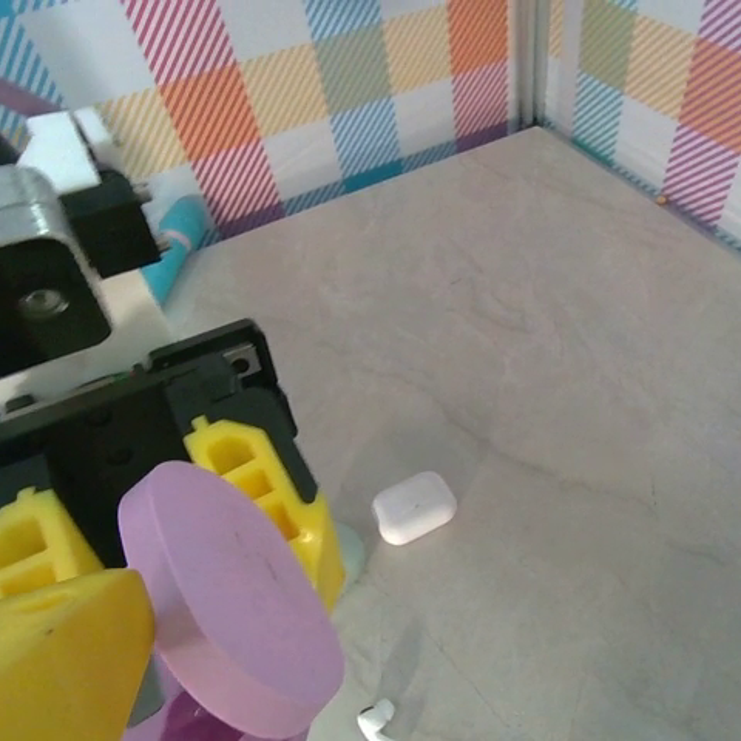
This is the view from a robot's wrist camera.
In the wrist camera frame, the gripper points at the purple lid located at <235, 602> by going down.
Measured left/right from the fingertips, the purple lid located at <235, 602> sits 0.039 m to the left.
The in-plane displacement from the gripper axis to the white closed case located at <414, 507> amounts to 0.024 m to the left and 0.208 m down.
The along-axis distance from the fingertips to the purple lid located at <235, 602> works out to 0.011 m.
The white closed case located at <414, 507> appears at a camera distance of 0.439 m.
